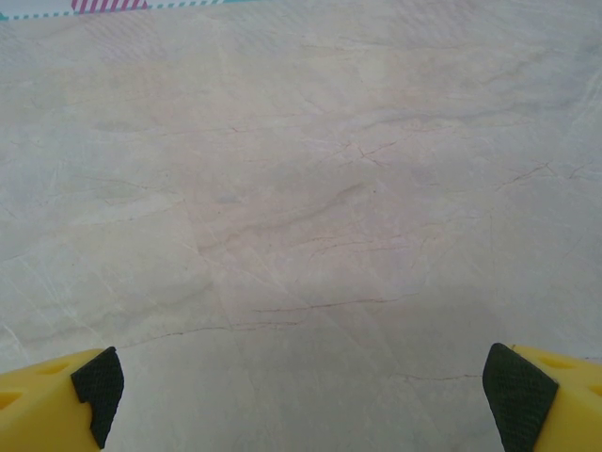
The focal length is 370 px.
The point at column 81, row 365 is less than 13 cm from camera, true?
A) Yes
B) No
Answer: A
How far does the point at column 435, row 153 lie from the point of view of this shot?
A) 10.1 cm
B) 21.6 cm
Answer: B
The point at column 16, row 264 and the point at column 241, row 122: which one is nearer to the camera?
A) the point at column 16, row 264
B) the point at column 241, row 122
Answer: A
Which has the larger distance to the camera, the point at column 536, row 63 or the point at column 182, row 437?
A) the point at column 536, row 63
B) the point at column 182, row 437
Answer: A
